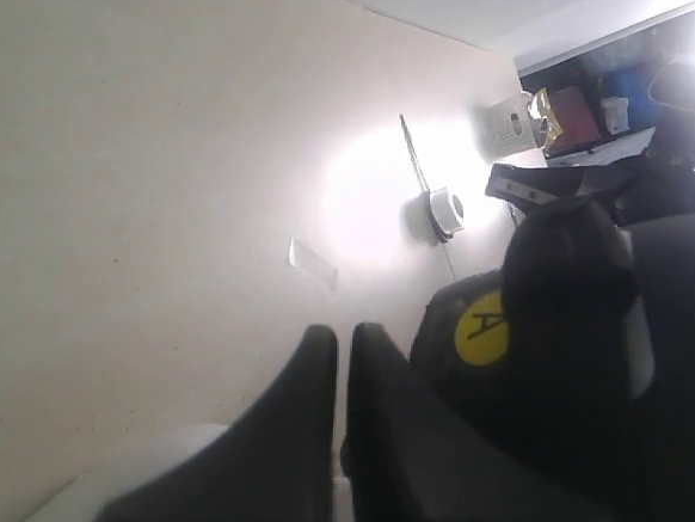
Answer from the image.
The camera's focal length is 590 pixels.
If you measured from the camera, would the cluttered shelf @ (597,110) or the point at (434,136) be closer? point at (434,136)
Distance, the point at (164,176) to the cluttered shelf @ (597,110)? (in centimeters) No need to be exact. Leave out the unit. 368
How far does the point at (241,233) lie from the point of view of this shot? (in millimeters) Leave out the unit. 466
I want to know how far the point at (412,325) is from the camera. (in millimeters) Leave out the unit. 682
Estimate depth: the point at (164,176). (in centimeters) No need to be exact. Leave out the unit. 41
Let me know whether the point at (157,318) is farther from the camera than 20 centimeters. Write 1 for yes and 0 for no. 1
